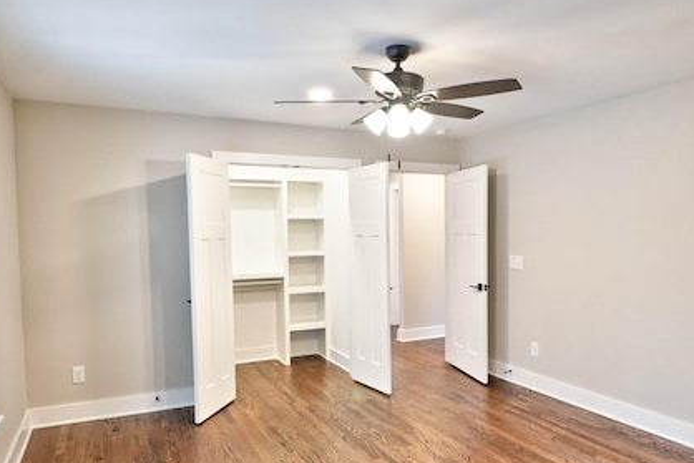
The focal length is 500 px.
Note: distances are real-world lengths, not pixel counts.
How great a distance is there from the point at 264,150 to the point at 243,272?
5.57 feet

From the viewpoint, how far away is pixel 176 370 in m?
4.45

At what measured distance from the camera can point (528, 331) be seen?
4669mm

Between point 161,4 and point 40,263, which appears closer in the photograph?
point 161,4

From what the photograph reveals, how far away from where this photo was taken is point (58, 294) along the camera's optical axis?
13.5 ft

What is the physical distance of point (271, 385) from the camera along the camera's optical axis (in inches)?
196

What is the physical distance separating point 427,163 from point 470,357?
83.6 inches

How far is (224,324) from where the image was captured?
4.40 m

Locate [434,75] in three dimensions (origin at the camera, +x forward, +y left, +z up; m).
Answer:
(3.35, -0.59, 1.03)

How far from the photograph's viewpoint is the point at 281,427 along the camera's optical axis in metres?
3.90

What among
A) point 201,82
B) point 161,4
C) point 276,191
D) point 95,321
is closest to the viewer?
point 161,4

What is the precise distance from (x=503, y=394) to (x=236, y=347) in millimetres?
3068

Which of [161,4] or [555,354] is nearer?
[161,4]

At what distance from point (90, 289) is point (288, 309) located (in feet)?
6.85

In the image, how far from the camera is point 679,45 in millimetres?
2730

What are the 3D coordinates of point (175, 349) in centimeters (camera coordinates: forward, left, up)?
(444, 148, -103)

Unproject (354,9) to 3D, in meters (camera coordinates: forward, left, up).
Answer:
(2.36, -0.04, 1.02)

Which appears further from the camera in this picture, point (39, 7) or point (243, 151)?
point (243, 151)

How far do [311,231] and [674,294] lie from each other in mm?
3949

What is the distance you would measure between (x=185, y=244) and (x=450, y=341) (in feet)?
9.63

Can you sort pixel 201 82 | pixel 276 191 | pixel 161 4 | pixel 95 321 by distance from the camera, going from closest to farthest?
pixel 161 4 → pixel 201 82 → pixel 95 321 → pixel 276 191

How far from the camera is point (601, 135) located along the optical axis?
3.96 m

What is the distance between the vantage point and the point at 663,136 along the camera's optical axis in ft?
11.5
